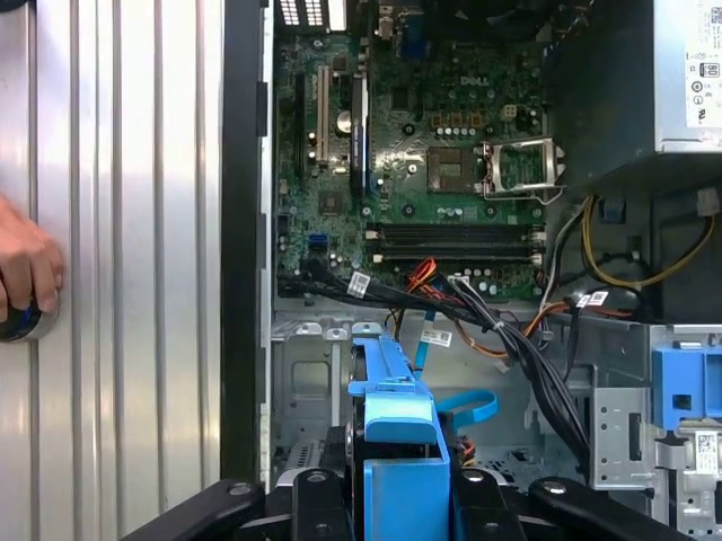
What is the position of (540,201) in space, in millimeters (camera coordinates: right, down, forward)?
(160, -65, 392)

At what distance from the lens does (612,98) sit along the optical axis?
31.7 centimetres

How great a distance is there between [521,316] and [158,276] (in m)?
0.341

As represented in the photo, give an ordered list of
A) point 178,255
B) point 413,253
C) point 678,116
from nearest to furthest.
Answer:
point 678,116, point 413,253, point 178,255

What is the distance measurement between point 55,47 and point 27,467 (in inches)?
15.70

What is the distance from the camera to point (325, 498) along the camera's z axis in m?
0.096

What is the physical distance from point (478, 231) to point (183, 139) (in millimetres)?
290

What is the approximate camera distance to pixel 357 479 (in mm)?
114

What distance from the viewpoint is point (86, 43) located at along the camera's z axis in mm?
424

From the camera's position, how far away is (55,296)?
16.11 inches

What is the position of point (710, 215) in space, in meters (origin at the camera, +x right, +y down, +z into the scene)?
(0.274, -0.046, 0.344)

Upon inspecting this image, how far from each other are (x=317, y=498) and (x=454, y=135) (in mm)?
372

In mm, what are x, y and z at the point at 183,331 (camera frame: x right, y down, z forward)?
(-165, 53, 421)

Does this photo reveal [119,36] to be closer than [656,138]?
No

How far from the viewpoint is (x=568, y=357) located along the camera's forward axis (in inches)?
13.22

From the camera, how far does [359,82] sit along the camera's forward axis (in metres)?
0.341

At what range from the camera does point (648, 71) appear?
0.278 meters

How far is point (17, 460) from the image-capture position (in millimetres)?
416

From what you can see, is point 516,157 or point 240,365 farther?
point 516,157

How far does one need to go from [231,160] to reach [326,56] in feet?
0.711

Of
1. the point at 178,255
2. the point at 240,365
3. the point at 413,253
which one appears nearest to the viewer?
the point at 240,365

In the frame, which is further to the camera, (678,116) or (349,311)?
(349,311)

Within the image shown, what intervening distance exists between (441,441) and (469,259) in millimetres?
299
